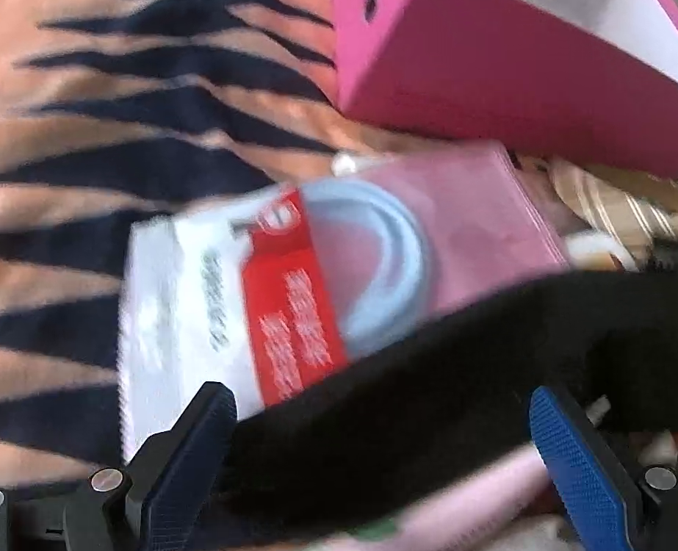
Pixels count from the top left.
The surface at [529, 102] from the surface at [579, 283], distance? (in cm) 13.6
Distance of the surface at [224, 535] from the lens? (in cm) 14.9
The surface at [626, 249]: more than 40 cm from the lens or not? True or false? false
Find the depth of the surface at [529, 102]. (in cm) 22.7
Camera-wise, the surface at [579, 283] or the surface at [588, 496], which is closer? surface at [588, 496]
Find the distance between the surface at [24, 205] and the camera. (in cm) 17.0
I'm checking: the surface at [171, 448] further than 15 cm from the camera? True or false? false
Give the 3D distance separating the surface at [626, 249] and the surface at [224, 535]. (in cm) 21.5
